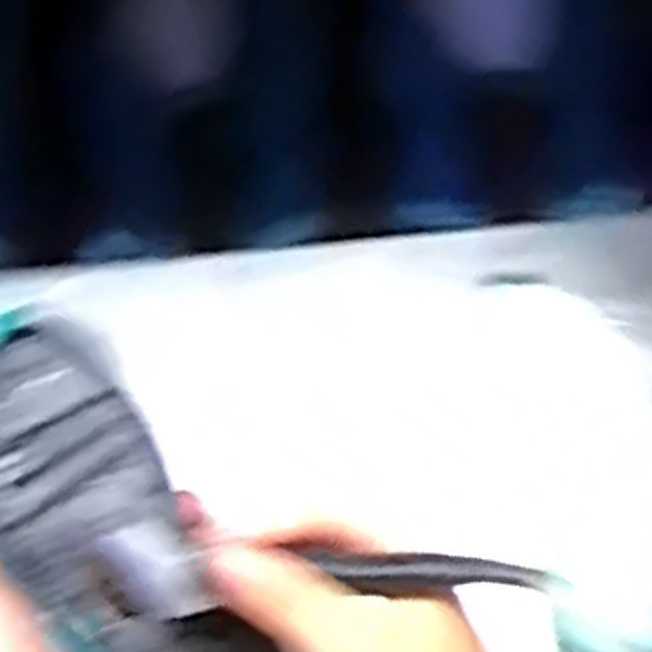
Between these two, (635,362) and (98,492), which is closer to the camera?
(98,492)

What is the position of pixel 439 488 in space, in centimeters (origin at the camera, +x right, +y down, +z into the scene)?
(5.9, 8.5, 63.7)

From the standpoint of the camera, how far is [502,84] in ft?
2.44

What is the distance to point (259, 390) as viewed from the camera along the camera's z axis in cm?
63.8

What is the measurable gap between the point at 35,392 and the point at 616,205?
373mm

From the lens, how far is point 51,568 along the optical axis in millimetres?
460

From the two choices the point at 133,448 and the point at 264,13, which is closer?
the point at 133,448

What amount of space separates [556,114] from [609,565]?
0.974 feet

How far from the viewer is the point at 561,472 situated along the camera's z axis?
637 millimetres

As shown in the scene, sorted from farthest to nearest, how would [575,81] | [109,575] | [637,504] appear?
[575,81]
[637,504]
[109,575]

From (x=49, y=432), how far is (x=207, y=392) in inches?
6.40

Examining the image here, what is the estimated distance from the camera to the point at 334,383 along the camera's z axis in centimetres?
64.1

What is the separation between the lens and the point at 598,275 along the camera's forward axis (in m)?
0.67

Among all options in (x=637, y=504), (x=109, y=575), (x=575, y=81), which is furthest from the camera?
(x=575, y=81)

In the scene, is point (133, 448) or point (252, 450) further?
point (252, 450)

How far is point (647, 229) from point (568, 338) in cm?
8.7

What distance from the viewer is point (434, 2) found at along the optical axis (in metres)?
0.77

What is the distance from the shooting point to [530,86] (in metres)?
0.75

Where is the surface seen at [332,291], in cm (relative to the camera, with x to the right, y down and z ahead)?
(0.4, -1.9, 65.6)

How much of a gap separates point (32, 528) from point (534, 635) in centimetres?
28.1

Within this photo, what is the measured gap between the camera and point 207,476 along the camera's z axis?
63.0 centimetres

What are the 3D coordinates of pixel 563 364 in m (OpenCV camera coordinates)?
(0.127, 0.021, 0.647)

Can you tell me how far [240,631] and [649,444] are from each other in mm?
269
